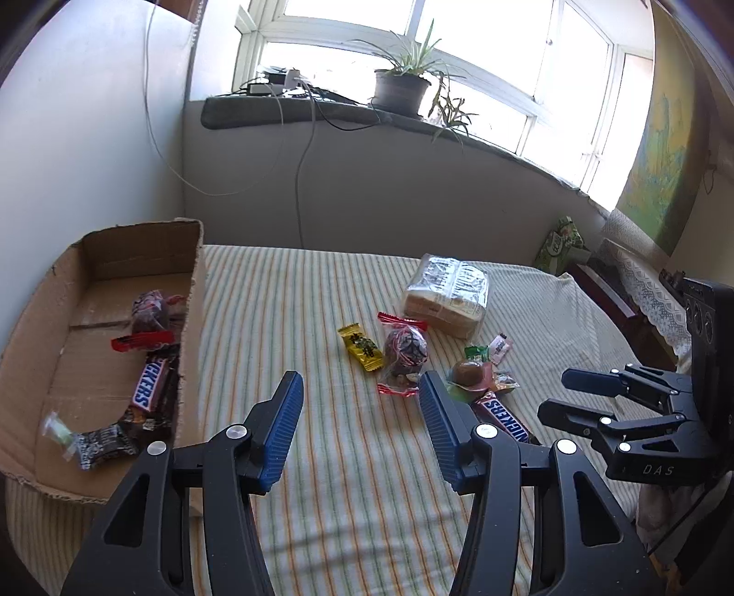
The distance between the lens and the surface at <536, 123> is 125.0 centimetres.
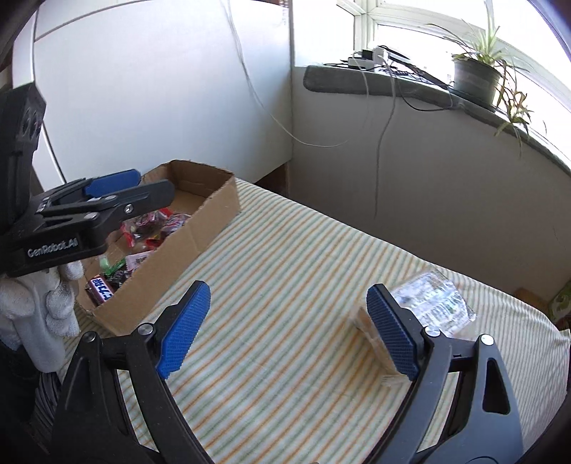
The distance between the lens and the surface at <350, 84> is 46.2 centimetres.
